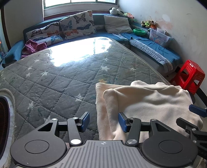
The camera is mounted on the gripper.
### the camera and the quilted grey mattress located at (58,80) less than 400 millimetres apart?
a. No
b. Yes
b

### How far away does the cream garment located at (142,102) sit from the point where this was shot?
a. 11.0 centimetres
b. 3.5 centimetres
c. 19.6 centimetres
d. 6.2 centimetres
c

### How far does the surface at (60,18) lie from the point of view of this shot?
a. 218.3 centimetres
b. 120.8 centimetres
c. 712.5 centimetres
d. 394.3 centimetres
b

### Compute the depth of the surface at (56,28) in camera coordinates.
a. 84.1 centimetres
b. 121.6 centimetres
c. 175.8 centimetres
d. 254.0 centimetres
b

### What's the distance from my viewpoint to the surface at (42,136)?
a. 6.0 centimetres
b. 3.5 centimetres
a

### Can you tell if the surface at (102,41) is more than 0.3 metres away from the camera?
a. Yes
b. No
a

